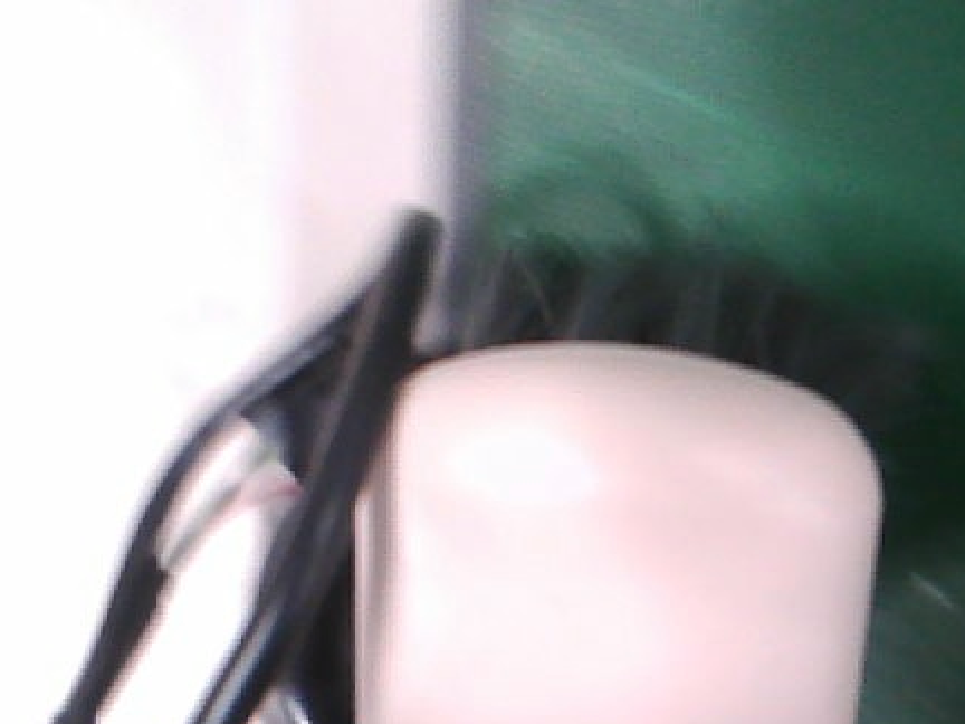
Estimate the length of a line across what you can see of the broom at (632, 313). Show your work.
Physical span ≈ 7.0 cm
Edges: (463, 277), (922, 375)
Span in the image = √((922 − 463)² + (375 − 277)²) = 469 px
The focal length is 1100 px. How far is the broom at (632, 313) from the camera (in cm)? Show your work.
Depth = focal length × physical span ÷ span in the image = 1100 × 7.0 ÷ 469 = 16.4 cm
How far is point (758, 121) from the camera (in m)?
0.14
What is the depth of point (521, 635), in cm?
8.9
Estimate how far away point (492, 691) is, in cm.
8.9
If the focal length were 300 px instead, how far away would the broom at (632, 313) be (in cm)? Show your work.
Depth = focal length × physical span ÷ span in the image = 300 × 7.0 ÷ 469 = 4.5 cm
